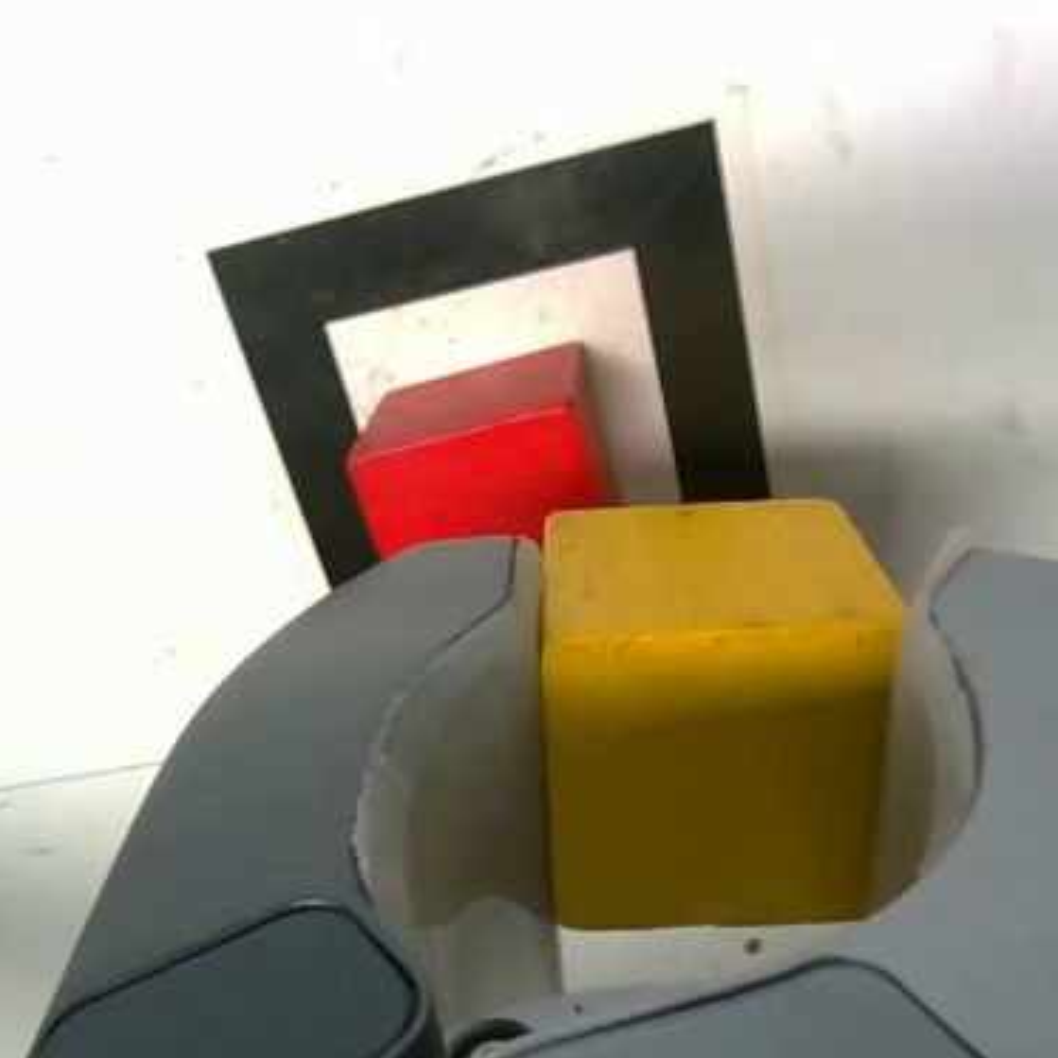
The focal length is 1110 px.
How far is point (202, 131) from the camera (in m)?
0.200
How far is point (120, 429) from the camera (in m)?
0.230
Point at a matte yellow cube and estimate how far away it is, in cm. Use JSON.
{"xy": [775, 736], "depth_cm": 11.4}
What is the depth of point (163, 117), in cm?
20.0
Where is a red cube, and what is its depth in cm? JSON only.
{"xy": [477, 452], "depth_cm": 18.6}
